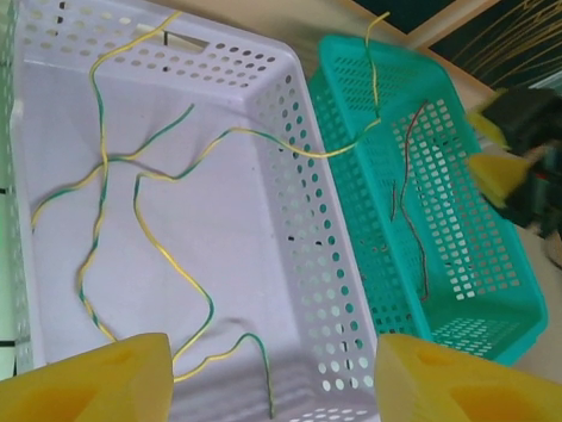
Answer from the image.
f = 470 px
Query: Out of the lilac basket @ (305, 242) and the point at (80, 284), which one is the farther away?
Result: lilac basket @ (305, 242)
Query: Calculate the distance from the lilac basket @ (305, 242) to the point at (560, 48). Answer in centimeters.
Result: 45.8
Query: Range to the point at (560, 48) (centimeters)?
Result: 61.5
